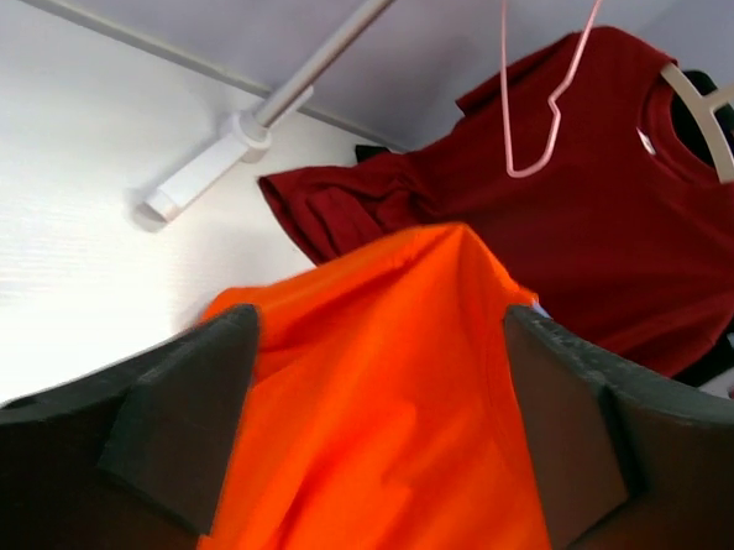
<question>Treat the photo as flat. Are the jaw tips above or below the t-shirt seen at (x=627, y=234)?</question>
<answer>below</answer>
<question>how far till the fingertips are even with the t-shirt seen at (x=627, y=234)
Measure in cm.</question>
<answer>about 25 cm</answer>
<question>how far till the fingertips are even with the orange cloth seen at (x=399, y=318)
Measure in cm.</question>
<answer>about 12 cm</answer>
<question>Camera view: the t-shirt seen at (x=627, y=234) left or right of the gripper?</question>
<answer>right</answer>
